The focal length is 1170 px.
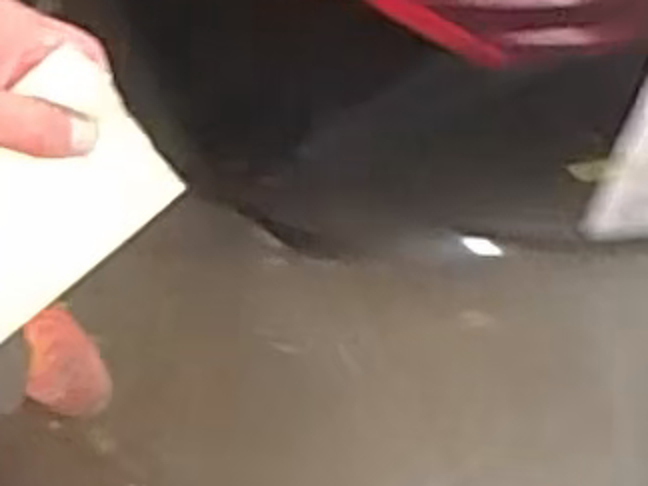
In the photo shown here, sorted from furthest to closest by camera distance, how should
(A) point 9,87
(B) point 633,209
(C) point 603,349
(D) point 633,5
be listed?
1. (C) point 603,349
2. (B) point 633,209
3. (D) point 633,5
4. (A) point 9,87

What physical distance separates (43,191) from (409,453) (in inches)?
38.85

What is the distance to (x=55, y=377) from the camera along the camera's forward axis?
4.762ft

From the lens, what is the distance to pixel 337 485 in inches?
57.69

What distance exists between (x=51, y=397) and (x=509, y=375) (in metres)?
0.571

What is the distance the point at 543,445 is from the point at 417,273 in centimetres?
26.1

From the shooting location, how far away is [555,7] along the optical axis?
2.078 feet

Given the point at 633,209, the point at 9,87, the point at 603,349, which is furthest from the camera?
the point at 603,349

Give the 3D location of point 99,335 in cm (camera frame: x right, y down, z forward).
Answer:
(-29.5, 12.0, 151.0)

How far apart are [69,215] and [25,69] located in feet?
0.241

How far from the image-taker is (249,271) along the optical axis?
59.72 inches

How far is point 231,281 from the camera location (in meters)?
1.516

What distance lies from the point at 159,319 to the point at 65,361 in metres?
0.136

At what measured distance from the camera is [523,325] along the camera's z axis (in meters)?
1.463

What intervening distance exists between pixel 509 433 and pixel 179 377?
421 millimetres

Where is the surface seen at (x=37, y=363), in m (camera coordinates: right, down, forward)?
(-0.363, 0.152, 1.453)

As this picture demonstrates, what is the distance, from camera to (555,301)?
1454mm

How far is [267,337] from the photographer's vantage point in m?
1.506

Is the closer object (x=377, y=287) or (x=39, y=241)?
(x=39, y=241)

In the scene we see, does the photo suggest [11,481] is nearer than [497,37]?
No

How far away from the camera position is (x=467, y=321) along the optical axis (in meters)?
1.479

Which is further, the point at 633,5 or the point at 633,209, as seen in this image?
the point at 633,209

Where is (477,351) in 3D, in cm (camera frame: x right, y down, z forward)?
(18.9, 13.5, 146.9)
